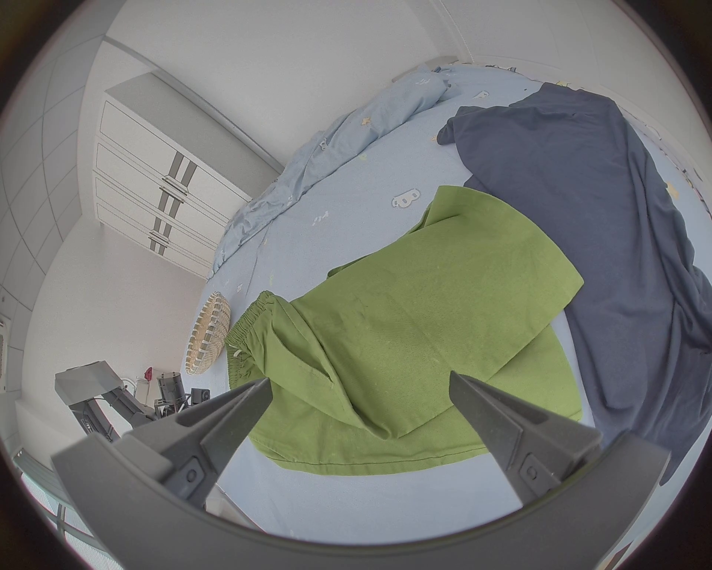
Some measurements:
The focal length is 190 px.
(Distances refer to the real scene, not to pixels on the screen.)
| distance between the spot at pixel (248,224) and the spot at pixel (246,250) | 5.5 in |
| the spot at pixel (246,250)/the spot at pixel (401,446) closer to camera | the spot at pixel (401,446) |
| point-to-point distance the spot at pixel (515,228)–the spot at pixel (469,139) | 8.7 in |
| extra camera distance the spot at pixel (464,144) compared to the spot at pixel (515,228) | 4.2 in |
| true distance the spot at pixel (401,446) to the spot at pixel (464,144) | 17.0 in |
| excess range of the spot at pixel (248,224) relative to the spot at pixel (469,139) | 22.1 in |
| depth of the spot at pixel (284,307) | 10.4 in |
